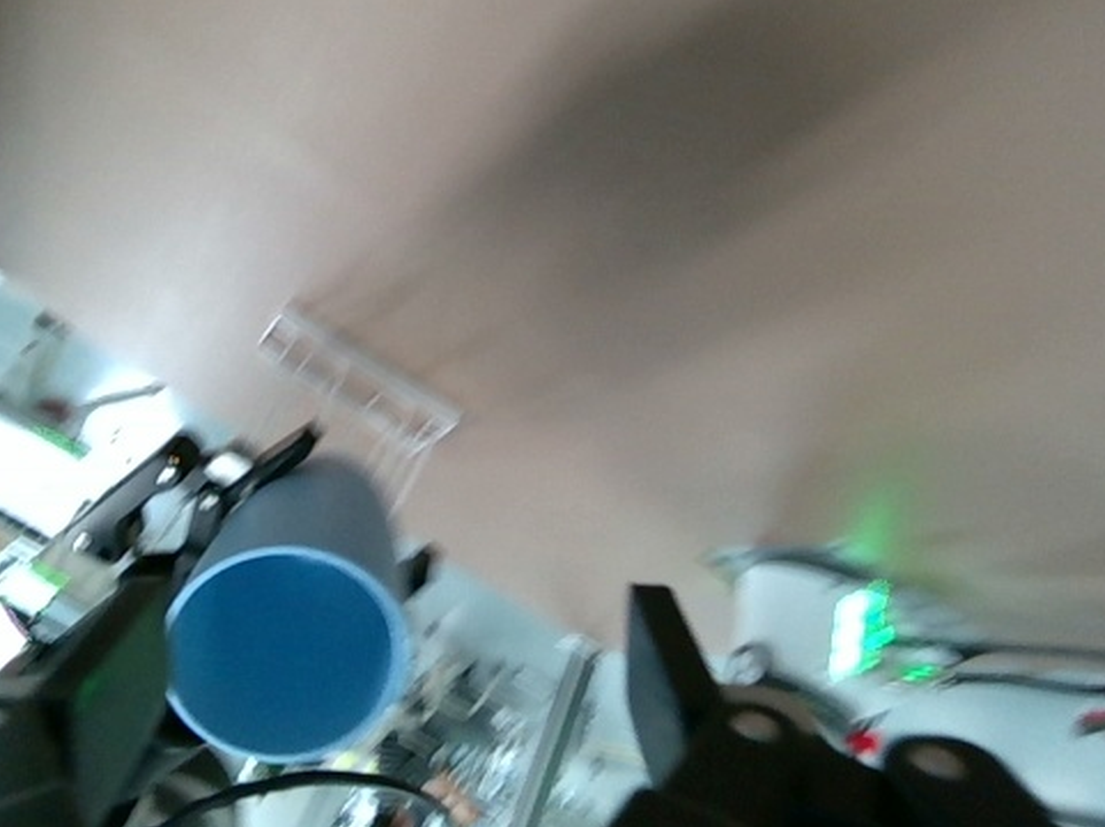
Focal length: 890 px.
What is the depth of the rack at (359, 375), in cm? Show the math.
True size ≈ 24.1 cm
Edge pixels: (259, 341), (425, 456)
Size in pixels = √((425 - 259)² + (456 - 341)²) = 202 px
Distance from the camera = focal length · true size / size in pixels = 890 · 24.1 / 202 = 106.2 cm
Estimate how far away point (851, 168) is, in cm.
48.8
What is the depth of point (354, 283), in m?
0.836
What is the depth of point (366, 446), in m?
1.134
